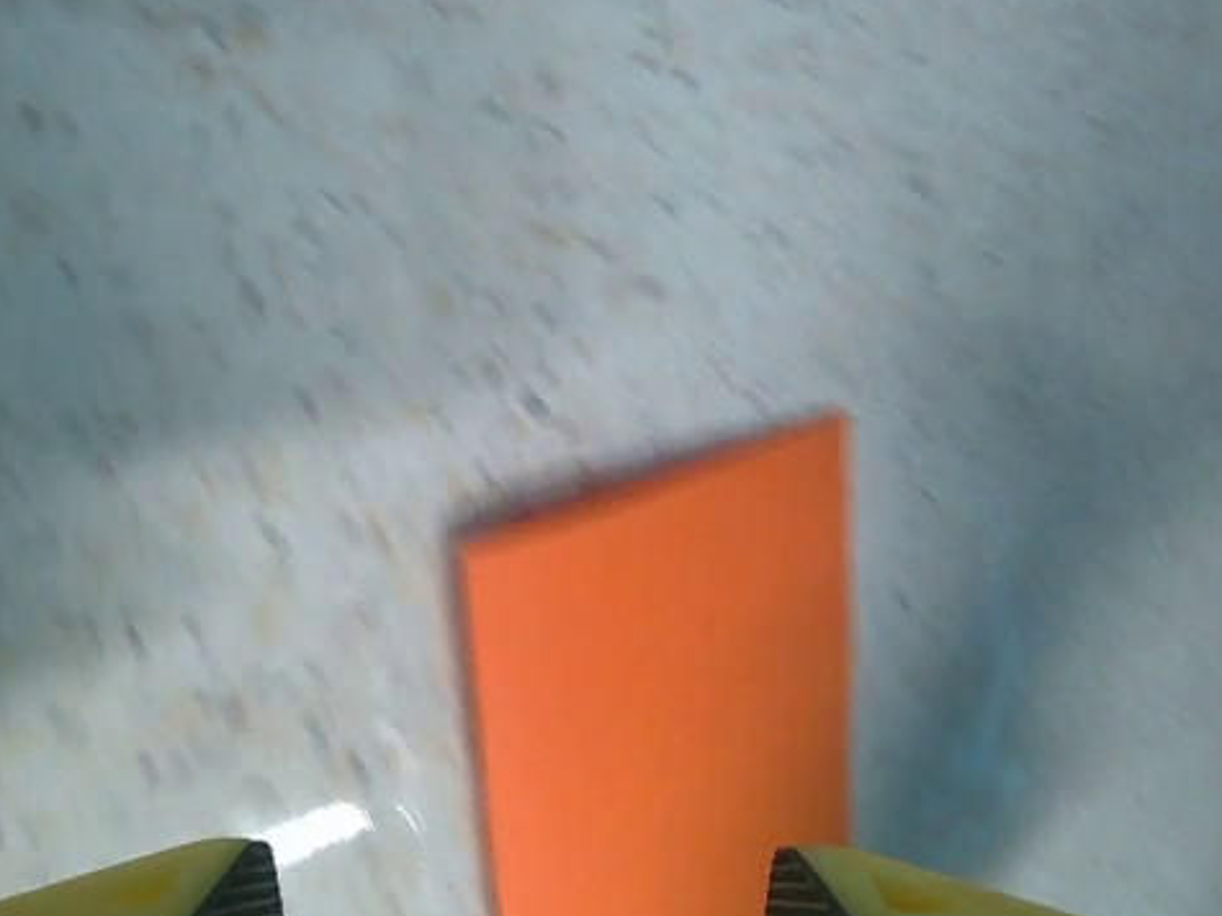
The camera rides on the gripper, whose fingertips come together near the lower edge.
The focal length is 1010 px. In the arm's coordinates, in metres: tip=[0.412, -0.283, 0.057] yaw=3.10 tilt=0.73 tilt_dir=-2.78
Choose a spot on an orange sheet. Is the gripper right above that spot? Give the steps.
Orange sheet: pixel (659, 652)
Where the gripper would land: (289, 727)
Error right in the image ≈ 0.068 m
Error up in the image ≈ -0.004 m
Image right, in the arm's axes = (cos(yaw), sin(yaw)) = (cos(3.10), sin(3.10)) = (-0.999, 0.042)
Image up, in the arm's axes = (-sin(yaw), cos(yaw)) = (-0.042, -0.999)
Move = error right × image right + error up × image up = 0.068 × (-0.999, 0.042) + (-0.004) × (-0.042, -0.999) = (-0.068, 0.007) m
Goal = tip + move = (0.412, -0.283) + (-0.068, 0.007) = (0.344, -0.276) m
Distance to move = √((-0.068)² + 0.007²) = 0.068 m
Lined up (within 0.02 m)? 0.068 ≥ 0.02, so no
